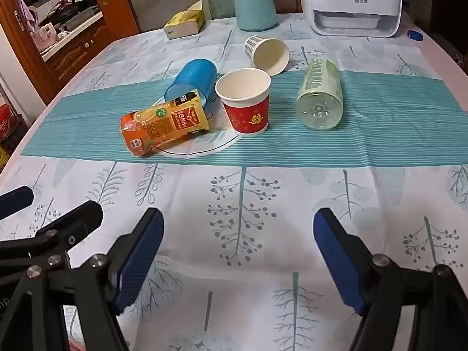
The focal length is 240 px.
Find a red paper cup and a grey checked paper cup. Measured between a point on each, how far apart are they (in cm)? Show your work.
Red paper cup: pixel (246, 102), depth ≈ 27.9 cm
Grey checked paper cup: pixel (266, 54), depth ≈ 41.2 cm
Gap across the image ≈ 12.2 cm
Depth gap = 41.2 − 27.9 = 13.3 cm
Total distance = √(gap across the image² + depth gap²) = √(12.2² + 13.3²) = 18.0 cm
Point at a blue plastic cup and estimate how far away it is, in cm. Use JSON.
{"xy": [192, 79], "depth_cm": 35.6}
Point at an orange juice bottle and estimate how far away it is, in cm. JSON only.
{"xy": [166, 120], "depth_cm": 31.2}
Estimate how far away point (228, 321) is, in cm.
18.2
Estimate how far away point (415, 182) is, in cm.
23.9
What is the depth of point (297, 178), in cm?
27.9
